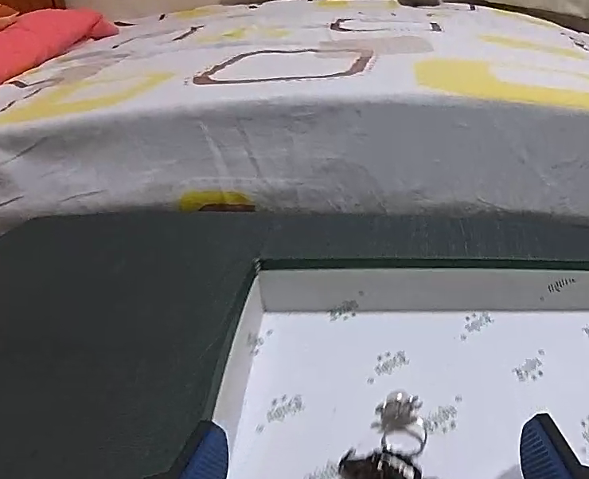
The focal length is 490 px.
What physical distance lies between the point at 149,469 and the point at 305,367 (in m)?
0.094

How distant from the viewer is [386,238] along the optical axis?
38.0 centimetres

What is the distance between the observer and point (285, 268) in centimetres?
27.0

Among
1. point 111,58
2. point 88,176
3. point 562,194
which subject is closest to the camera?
point 562,194

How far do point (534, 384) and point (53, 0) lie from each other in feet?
7.448

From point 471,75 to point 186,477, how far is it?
1.699 feet

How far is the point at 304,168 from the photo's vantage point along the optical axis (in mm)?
448

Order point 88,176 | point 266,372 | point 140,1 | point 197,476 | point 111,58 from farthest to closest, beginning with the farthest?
point 140,1, point 111,58, point 88,176, point 266,372, point 197,476

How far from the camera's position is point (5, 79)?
1.008 metres

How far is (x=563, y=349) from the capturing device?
231mm

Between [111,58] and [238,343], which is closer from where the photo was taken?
[238,343]

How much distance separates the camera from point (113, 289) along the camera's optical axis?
1.124 ft

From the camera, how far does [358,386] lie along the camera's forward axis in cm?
22.8

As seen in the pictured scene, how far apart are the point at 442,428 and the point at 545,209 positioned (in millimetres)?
283

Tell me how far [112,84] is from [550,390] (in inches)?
25.88

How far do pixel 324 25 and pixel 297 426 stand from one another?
3.059ft

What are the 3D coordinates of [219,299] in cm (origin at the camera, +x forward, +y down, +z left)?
(31.9, 3.8, 5.0)

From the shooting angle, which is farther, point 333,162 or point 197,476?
point 333,162

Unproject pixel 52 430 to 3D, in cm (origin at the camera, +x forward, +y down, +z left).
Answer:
(22.4, 9.6, 13.4)

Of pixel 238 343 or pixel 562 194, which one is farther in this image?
pixel 562 194

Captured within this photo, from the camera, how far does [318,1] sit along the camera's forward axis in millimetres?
1536

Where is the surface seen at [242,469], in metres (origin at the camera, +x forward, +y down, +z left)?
(0.194, 0.097, 0.025)

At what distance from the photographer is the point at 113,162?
49.0 centimetres
